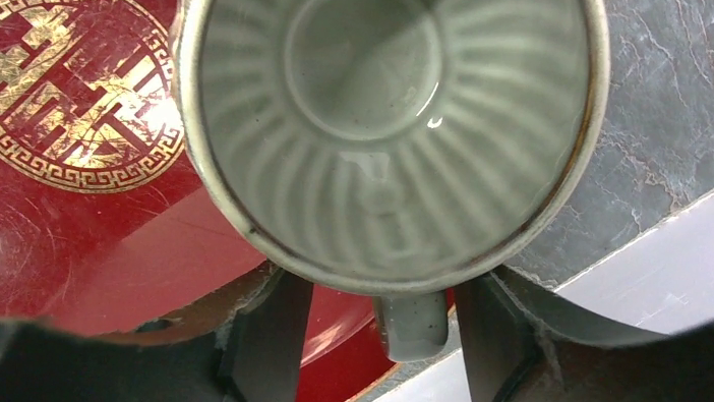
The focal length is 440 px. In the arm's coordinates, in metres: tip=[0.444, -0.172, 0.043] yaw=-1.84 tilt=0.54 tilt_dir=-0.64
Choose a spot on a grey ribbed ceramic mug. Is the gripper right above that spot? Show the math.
Grey ribbed ceramic mug: pixel (393, 68)
Going straight down, the gripper lands at: (381, 241)
Offset right in the picture ≈ 0.001 m
Offset up in the picture ≈ 0.058 m
Picture right, in the arm's axes = (cos(yaw), sin(yaw)) = (cos(-1.84), sin(-1.84)) = (-0.266, -0.964)
Picture up, in the arm's axes = (-sin(yaw), cos(yaw)) = (0.964, -0.266)
Move = offset right × picture right + offset up × picture up = 0.001 × (-0.266, -0.964) + 0.058 × (0.964, -0.266) = (0.056, -0.016) m
New position = tip + move = (0.444, -0.172) + (0.056, -0.016) = (0.500, -0.188) m
Distance to move = √(0.056² + (-0.016)²) = 0.058 m
Lined up (within 0.02 m)? 0.058 ≥ 0.02, so no
